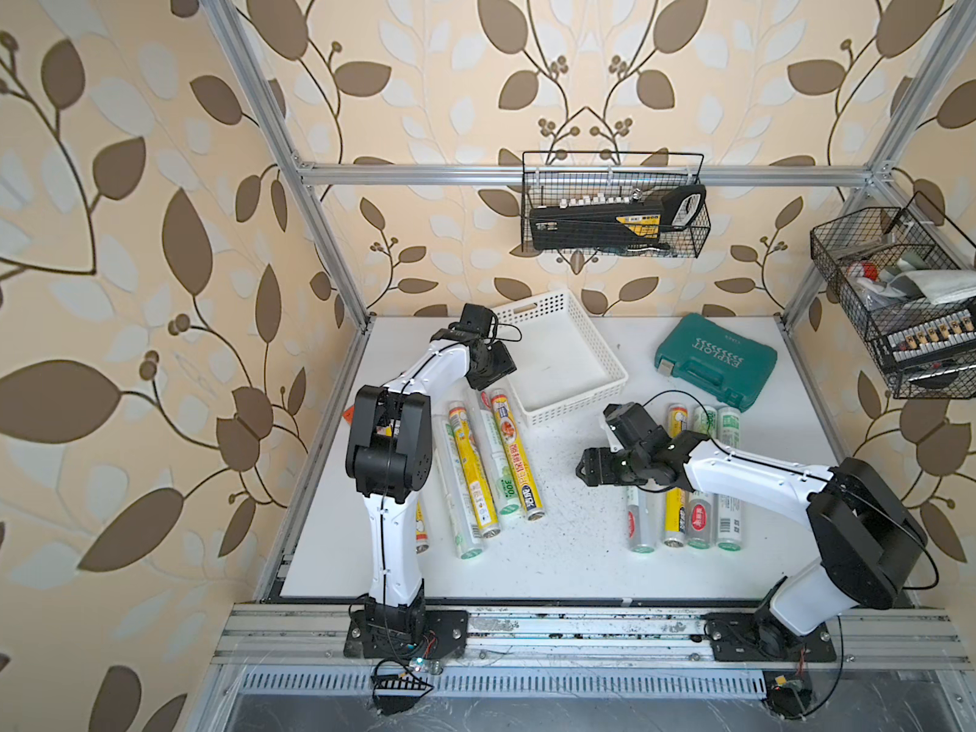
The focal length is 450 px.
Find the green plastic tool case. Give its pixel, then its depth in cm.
(717, 362), 107.3 cm
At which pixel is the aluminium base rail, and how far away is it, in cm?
(249, 638), 75.9 cm
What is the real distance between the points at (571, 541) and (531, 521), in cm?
8.6
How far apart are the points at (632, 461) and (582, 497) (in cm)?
21.5
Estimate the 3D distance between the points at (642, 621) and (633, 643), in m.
0.04
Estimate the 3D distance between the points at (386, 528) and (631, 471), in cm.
38.9
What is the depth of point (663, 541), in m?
0.84
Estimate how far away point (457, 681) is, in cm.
71.6
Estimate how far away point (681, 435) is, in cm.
68.2
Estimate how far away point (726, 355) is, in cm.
107.9
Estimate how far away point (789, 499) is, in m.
0.50
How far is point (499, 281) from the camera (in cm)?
117.4
